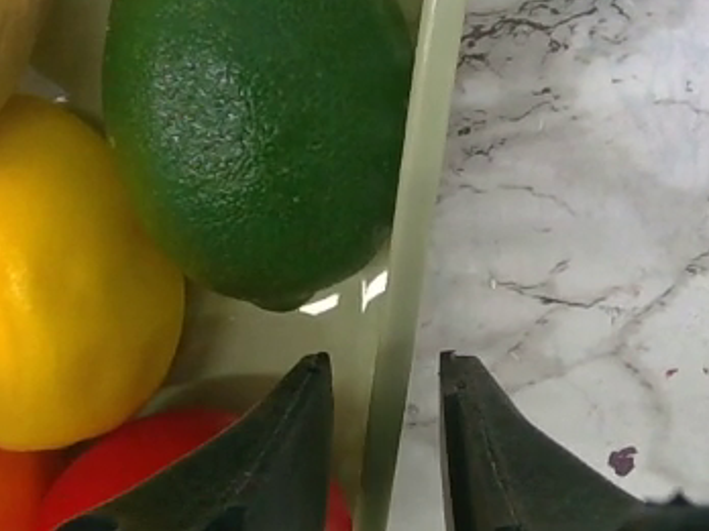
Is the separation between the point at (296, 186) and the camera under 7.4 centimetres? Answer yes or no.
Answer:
No
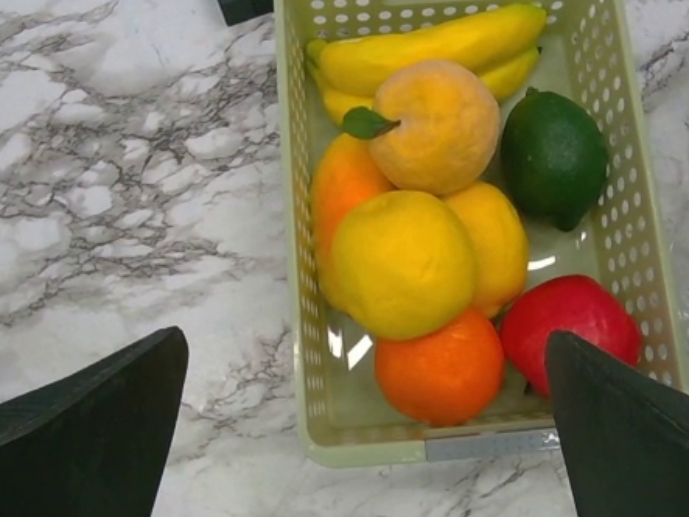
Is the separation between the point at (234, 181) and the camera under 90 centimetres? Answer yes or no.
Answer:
Yes
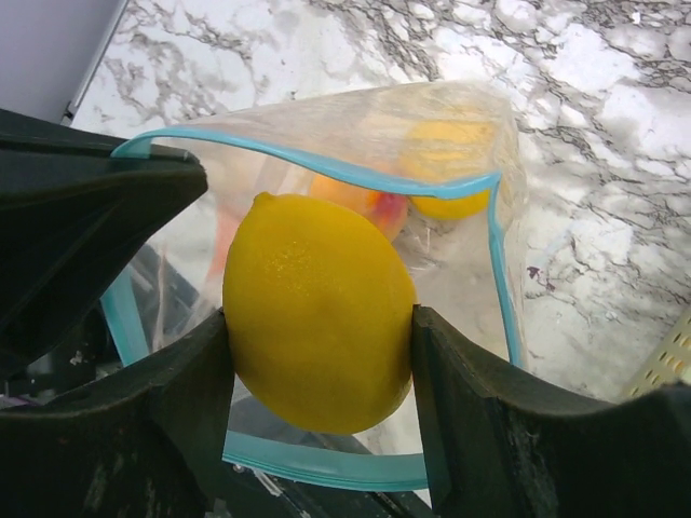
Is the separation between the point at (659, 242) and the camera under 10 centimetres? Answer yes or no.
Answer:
No
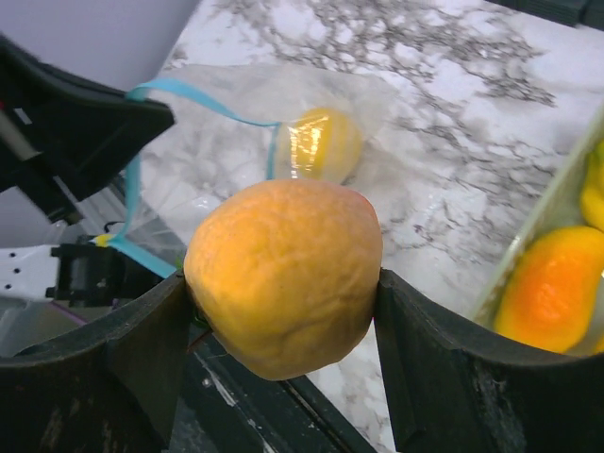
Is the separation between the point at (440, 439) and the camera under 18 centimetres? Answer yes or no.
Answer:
Yes
